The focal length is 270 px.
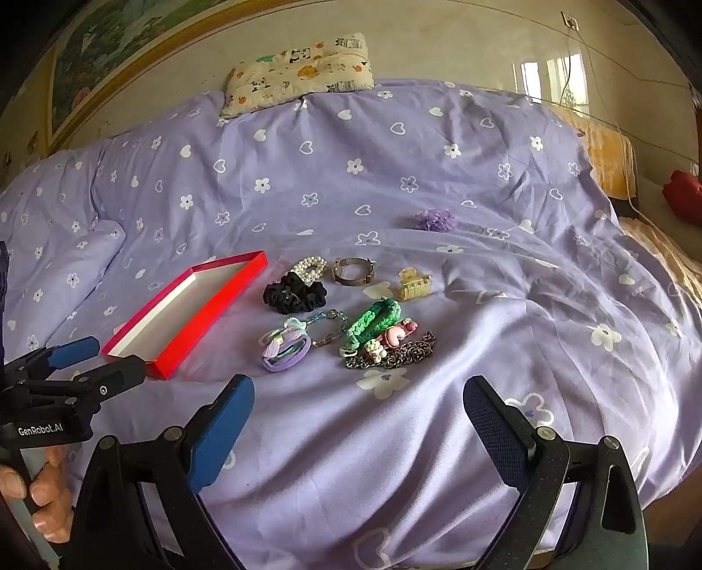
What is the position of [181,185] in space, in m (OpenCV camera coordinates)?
(-0.499, -0.330, 0.599)

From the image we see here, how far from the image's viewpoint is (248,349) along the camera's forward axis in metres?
0.275

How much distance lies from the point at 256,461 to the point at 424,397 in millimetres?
127

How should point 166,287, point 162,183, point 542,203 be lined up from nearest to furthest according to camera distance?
point 166,287, point 542,203, point 162,183

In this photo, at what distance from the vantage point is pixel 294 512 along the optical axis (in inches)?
5.11

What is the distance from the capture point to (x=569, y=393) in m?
0.157

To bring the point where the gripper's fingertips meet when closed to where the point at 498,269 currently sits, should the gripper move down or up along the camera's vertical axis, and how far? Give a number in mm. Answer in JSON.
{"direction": "up", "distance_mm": 77}

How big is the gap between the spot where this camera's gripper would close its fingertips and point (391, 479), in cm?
7.9

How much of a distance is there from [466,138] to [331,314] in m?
0.560

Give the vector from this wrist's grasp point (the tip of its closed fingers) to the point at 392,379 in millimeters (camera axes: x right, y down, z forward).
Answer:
(28, 26, 78)

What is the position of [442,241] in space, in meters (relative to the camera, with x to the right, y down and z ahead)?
(0.142, -0.098, 0.422)

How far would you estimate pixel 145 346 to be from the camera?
0.320 m

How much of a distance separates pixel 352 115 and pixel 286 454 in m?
0.713

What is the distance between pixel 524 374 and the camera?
0.189m

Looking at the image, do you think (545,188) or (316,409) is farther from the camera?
(545,188)

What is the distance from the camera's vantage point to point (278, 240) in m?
0.520

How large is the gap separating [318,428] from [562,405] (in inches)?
7.44

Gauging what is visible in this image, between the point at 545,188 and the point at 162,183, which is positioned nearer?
the point at 545,188

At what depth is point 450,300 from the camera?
0.295 meters

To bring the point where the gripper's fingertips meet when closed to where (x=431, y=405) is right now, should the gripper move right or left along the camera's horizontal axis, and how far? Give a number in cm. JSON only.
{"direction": "right", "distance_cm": 5.2}

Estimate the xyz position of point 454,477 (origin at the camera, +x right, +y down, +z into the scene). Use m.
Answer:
(0.062, 0.111, 0.135)

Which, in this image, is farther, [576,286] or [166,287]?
[166,287]

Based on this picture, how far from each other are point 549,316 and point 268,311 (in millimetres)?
330

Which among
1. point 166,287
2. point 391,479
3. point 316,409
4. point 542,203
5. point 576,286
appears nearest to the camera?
point 391,479

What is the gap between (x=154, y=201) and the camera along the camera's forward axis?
2.021ft

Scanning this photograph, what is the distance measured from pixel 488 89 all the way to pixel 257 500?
3.427 feet

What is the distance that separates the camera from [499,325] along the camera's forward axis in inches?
9.03
